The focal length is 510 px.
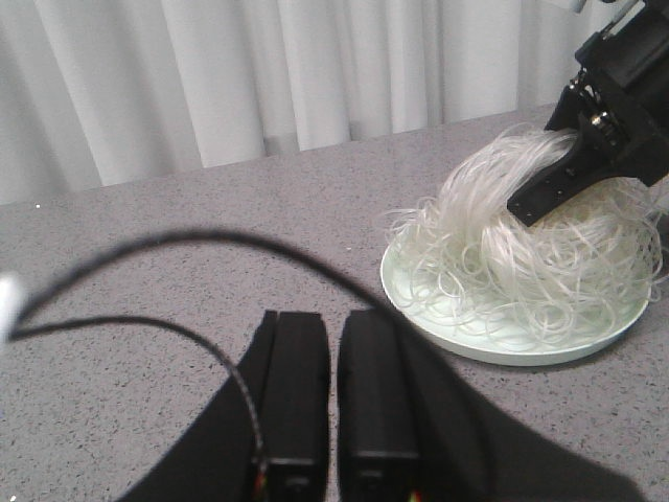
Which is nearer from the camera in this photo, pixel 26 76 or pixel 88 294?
pixel 88 294

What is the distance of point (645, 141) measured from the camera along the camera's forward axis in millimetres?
265

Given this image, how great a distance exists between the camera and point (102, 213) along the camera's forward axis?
599mm

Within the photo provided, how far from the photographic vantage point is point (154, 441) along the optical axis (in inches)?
12.22

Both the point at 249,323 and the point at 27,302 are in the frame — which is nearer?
the point at 249,323

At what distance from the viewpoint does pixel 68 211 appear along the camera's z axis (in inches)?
24.33

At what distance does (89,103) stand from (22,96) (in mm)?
98

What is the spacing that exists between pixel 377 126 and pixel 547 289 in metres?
0.443

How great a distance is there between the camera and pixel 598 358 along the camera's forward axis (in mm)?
317

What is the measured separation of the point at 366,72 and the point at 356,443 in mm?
646

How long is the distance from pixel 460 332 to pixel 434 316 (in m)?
0.024

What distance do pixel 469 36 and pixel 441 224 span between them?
399mm

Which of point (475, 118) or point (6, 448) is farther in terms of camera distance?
point (475, 118)

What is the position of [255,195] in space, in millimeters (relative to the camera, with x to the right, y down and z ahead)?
(-92, -38, 587)

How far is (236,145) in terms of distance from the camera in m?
0.677

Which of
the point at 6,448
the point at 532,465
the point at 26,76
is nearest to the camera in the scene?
the point at 532,465

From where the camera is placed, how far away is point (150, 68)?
642 millimetres

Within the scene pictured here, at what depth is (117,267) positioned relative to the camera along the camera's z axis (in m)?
0.492

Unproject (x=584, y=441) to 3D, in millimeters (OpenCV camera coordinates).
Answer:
(131, 112, 272)

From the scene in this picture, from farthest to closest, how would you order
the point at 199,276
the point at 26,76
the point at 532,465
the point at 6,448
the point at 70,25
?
the point at 26,76, the point at 70,25, the point at 199,276, the point at 6,448, the point at 532,465

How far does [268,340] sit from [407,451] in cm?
3.5

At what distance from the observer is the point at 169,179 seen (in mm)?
661

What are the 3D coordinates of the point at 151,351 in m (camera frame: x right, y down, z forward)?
(-0.136, 0.092, 0.381)
